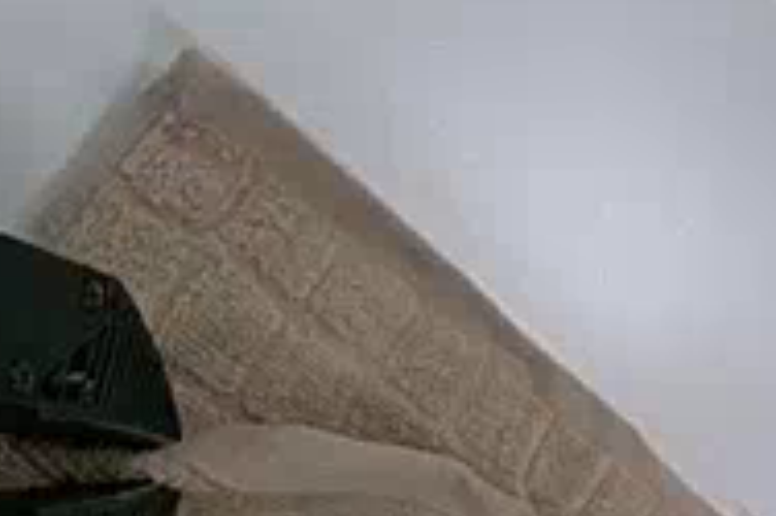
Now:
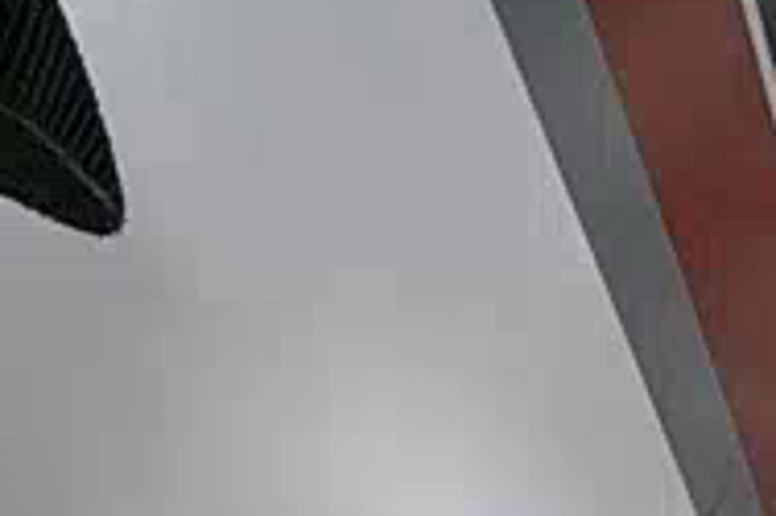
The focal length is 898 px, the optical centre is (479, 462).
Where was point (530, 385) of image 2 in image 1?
out of view
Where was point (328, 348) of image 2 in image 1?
out of view
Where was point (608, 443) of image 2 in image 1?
out of view
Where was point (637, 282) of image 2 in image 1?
out of view
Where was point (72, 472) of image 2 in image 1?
out of view
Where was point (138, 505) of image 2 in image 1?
out of view
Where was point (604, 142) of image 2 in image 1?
out of view
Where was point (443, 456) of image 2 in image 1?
out of view
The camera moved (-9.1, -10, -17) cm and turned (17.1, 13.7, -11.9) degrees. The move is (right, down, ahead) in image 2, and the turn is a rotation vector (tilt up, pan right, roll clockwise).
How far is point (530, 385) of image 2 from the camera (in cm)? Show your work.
Match in image 1: out of view, so can't triangulate
Depth by eye ≈ 44.7 cm
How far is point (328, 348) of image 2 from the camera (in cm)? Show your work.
Match in image 1: out of view, so can't triangulate
Depth by eye ≈ 35.1 cm
